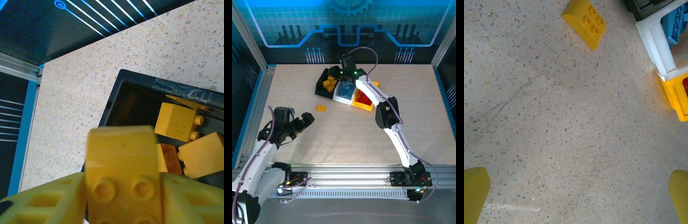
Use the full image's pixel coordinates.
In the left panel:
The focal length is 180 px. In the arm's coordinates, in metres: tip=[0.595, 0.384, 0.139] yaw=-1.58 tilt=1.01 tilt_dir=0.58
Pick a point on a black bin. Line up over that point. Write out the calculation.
Black bin: pixel (130, 86)
Going straight down, the gripper lands at: (122, 181)
Error right in the picture ~ -0.026 m, after correcting for the viewing angle (in raw pixels, the point is right of the landing spot)
Error up in the picture ~ 0.079 m
Picture right, in the arm's axes = (cos(yaw), sin(yaw)) = (cos(-1.58), sin(-1.58)) = (-0.009, -1.000)
Picture up, in the arm's axes = (-sin(yaw), cos(yaw)) = (1.000, -0.009)
Move = error right * picture right + error up * picture up = -0.026 * (-0.009, -1.000) + 0.079 * (1.000, -0.009) = (0.079, 0.025) m
Goal = tip + move = (0.595, 0.384) + (0.079, 0.025) = (0.674, 0.409) m
Length of the move = sqrt(0.079**2 + 0.025**2) = 0.083 m
Lined up before moving (within 0.02 m)? 0.083 >= 0.02, so no
